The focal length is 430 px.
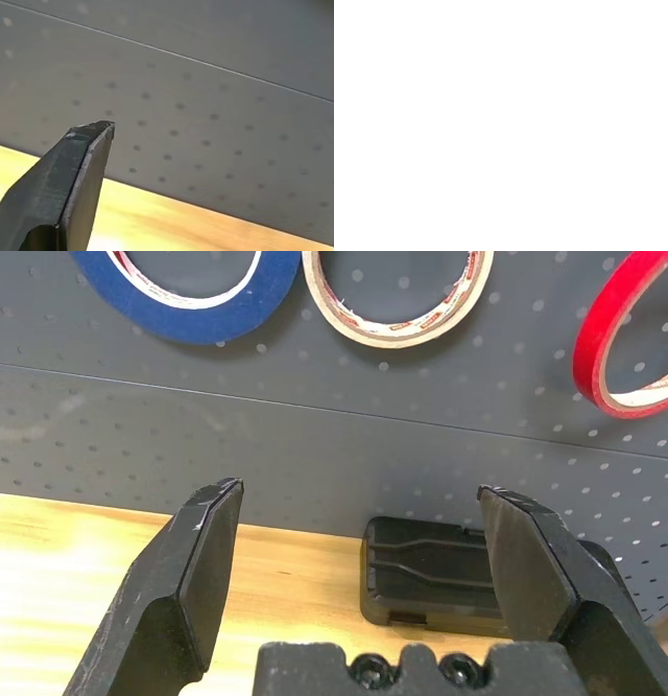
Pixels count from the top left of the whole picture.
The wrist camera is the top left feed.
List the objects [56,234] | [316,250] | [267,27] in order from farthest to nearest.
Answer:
1. [316,250]
2. [267,27]
3. [56,234]

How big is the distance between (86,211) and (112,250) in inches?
8.67

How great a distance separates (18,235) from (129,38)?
0.201 m

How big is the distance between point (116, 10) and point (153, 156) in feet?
0.358

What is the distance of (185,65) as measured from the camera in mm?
262

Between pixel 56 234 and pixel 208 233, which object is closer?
pixel 56 234

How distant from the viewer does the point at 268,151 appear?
284mm

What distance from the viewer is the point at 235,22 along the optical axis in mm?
237

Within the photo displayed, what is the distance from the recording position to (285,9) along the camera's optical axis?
225 mm

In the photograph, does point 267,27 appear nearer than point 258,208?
Yes

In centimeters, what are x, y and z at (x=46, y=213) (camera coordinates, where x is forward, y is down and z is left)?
(7.7, 1.6, 2.1)

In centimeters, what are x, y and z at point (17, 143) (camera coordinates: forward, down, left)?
(34.2, 1.4, 11.5)

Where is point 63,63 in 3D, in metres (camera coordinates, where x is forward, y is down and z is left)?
(0.285, -0.040, 0.067)

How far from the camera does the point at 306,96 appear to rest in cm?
25.2

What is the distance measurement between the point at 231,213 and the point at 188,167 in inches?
2.11

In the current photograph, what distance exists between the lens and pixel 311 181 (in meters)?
0.289

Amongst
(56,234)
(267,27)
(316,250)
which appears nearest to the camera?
(56,234)

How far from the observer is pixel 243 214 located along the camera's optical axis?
1.067 ft

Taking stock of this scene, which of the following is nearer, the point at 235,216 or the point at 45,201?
the point at 45,201

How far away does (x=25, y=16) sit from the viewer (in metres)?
0.272

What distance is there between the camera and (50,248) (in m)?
0.077

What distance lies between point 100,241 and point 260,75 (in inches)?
6.36
